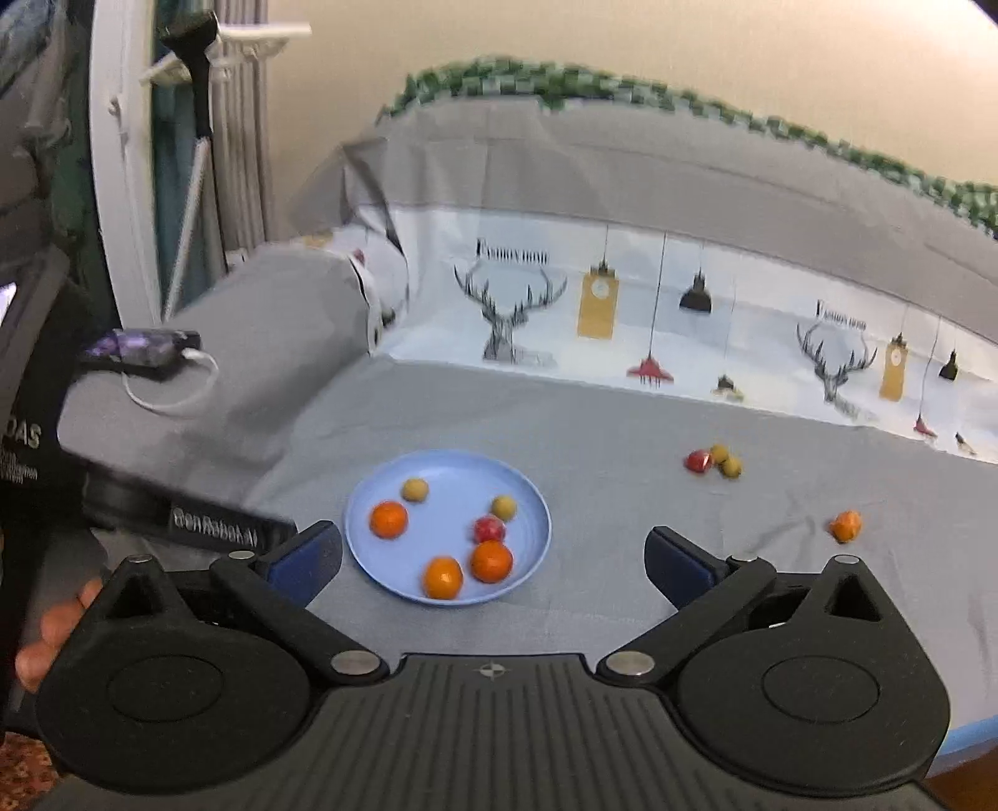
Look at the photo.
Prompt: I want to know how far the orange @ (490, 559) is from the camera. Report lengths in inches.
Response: Around 15.6 in.

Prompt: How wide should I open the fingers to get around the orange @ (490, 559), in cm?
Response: Best guess: 3.7 cm.

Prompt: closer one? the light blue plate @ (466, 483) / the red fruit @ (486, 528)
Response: The closer one is the red fruit.

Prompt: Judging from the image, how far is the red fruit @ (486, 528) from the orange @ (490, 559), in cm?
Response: Somewhere around 4.2 cm.

